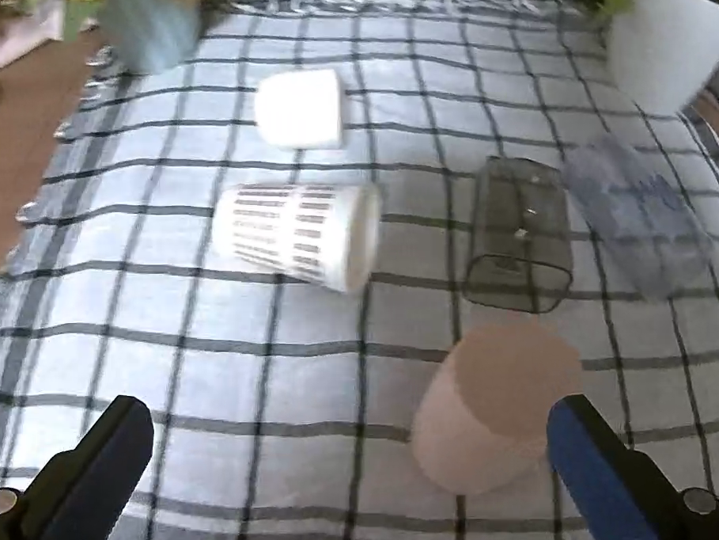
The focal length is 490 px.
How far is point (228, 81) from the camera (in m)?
0.46
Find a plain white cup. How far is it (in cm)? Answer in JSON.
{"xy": [300, 111], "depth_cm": 35.6}
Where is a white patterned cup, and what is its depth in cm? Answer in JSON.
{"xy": [300, 236], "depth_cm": 28.4}
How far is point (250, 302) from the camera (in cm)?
32.4
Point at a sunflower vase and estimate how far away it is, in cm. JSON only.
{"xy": [154, 10], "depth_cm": 41.2}
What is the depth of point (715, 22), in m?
0.32
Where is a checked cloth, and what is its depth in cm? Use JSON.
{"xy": [277, 359], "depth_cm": 30.1}
